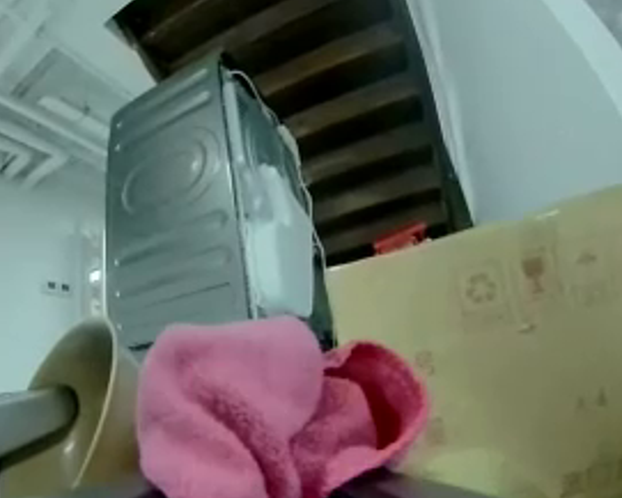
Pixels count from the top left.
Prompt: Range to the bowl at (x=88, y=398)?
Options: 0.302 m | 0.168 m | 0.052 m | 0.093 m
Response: 0.168 m

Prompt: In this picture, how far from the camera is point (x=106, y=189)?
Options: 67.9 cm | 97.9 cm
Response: 97.9 cm

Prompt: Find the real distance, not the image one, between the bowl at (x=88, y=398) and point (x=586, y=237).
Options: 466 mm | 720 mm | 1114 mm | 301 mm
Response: 466 mm

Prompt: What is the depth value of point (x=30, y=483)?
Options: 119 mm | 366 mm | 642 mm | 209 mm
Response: 119 mm

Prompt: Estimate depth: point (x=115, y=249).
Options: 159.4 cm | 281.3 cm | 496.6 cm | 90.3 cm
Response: 90.3 cm

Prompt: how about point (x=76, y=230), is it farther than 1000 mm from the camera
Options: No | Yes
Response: Yes

